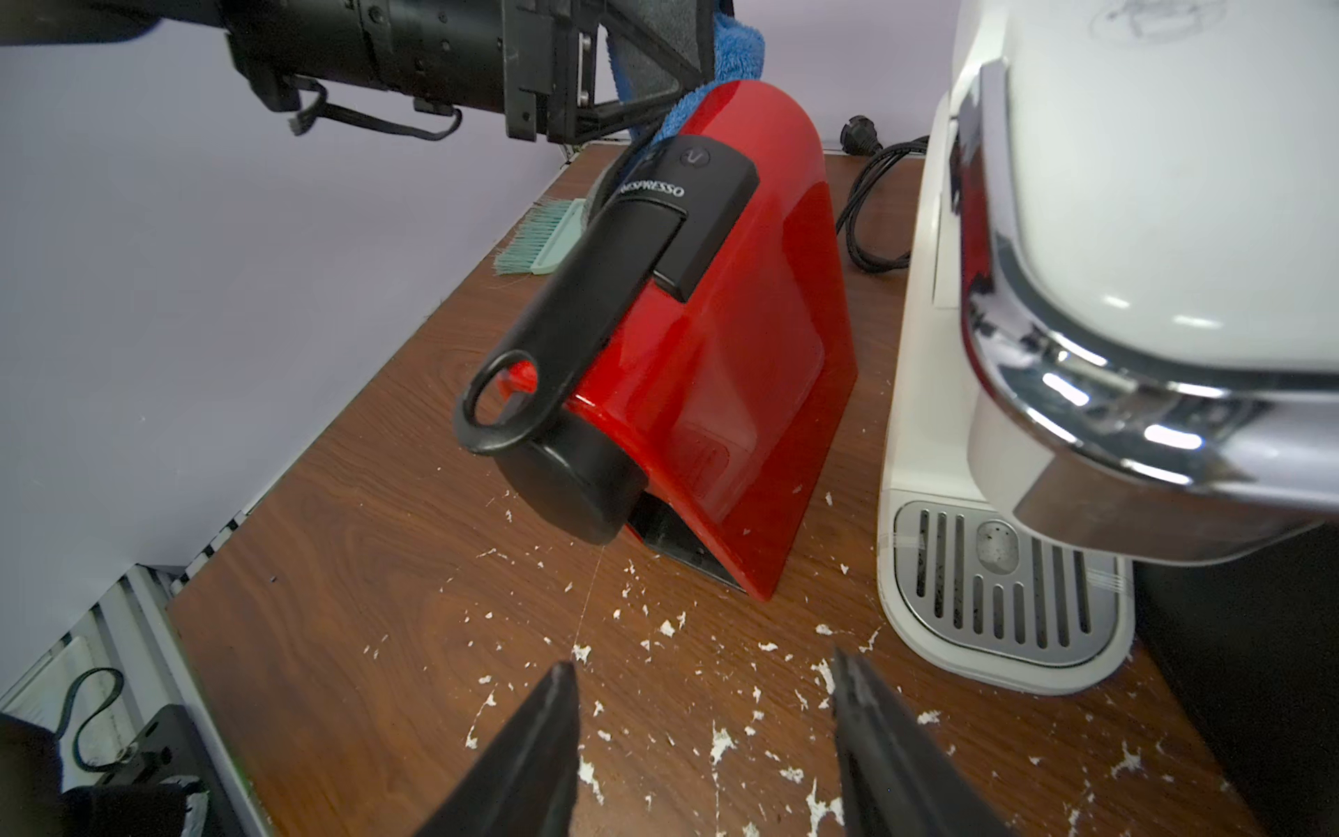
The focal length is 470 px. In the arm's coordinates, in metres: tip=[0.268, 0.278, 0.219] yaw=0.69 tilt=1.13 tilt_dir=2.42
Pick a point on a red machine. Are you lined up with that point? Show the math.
Red machine: pixel (676, 385)
Spot straight below the gripper: (806, 755)
Gap right in the picture ~ -0.013 m
Gap up in the picture ~ 0.096 m
Picture right, in the arm's axes = (cos(yaw), sin(yaw)) = (cos(0.69), sin(0.69)) = (0.771, 0.637)
Picture up, in the arm's axes = (-sin(yaw), cos(yaw)) = (-0.637, 0.771)
Move = gap right * picture right + gap up * picture up = -0.013 * (0.771, 0.637) + 0.096 * (-0.637, 0.771) = (-0.071, 0.066) m
Target = tip + move = (0.268, 0.278) + (-0.071, 0.066) = (0.197, 0.344) m
Distance to move = sqrt((-0.071)**2 + 0.066**2) = 0.097 m
Lined up (within 0.02 m)? 0.097 >= 0.02, so no
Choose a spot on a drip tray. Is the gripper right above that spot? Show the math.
Drip tray: pixel (1011, 594)
Spot straight below the gripper: (806, 755)
Gap right in the picture ~ 0.113 m
Gap up in the picture ~ 0.062 m
Picture right, in the arm's axes = (cos(yaw), sin(yaw)) = (cos(0.69), sin(0.69)) = (0.771, 0.637)
Picture up, in the arm's axes = (-sin(yaw), cos(yaw)) = (-0.637, 0.771)
Move = gap right * picture right + gap up * picture up = 0.113 * (0.771, 0.637) + 0.062 * (-0.637, 0.771) = (0.048, 0.120) m
Target = tip + move = (0.268, 0.278) + (0.048, 0.120) = (0.316, 0.398) m
Distance to move = sqrt(0.048**2 + 0.120**2) = 0.129 m
Lined up (within 0.02 m)? 0.129 >= 0.02, so no
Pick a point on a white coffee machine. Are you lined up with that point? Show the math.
White coffee machine: pixel (1113, 423)
Spot straight below the gripper: (806, 755)
Gap right in the picture ~ 0.082 m
Gap up in the picture ~ 0.033 m
Picture right, in the arm's axes = (cos(yaw), sin(yaw)) = (cos(0.69), sin(0.69)) = (0.771, 0.637)
Picture up, in the arm's axes = (-sin(yaw), cos(yaw)) = (-0.637, 0.771)
Move = gap right * picture right + gap up * picture up = 0.082 * (0.771, 0.637) + 0.033 * (-0.637, 0.771) = (0.042, 0.078) m
Target = tip + move = (0.268, 0.278) + (0.042, 0.078) = (0.310, 0.356) m
Distance to move = sqrt(0.042**2 + 0.078**2) = 0.089 m
Lined up (within 0.02 m)? 0.089 >= 0.02, so no
